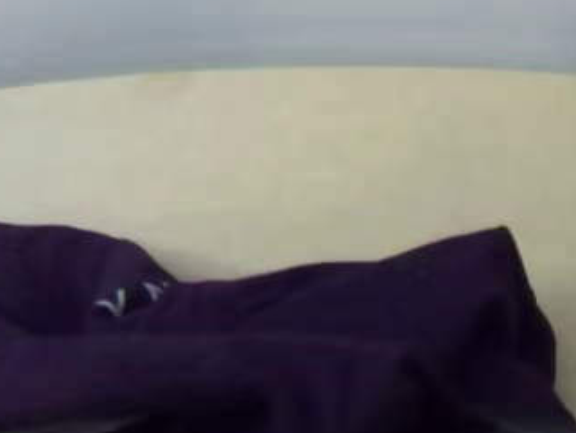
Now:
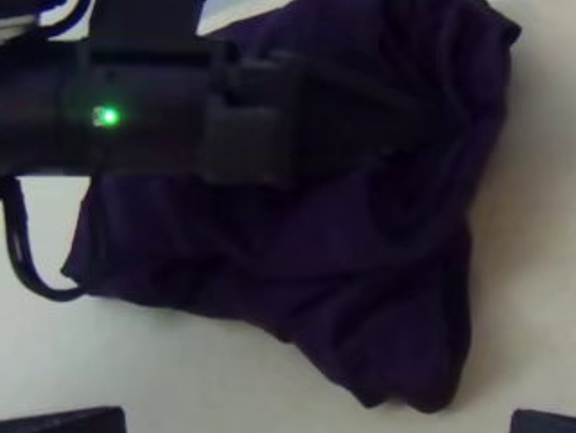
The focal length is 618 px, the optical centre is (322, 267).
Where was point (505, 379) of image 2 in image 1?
out of view
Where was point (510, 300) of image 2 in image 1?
out of view
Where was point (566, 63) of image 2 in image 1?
out of view
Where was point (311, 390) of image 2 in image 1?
out of view
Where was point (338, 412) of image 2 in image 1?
out of view
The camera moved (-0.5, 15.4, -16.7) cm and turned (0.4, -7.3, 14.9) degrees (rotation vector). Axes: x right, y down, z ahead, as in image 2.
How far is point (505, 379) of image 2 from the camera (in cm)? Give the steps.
Match in image 1: out of view, so can't triangulate
Depth by eye ≈ 22.4 cm
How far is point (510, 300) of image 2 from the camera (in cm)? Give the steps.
Match in image 1: out of view, so can't triangulate
Depth by eye ≈ 24.2 cm
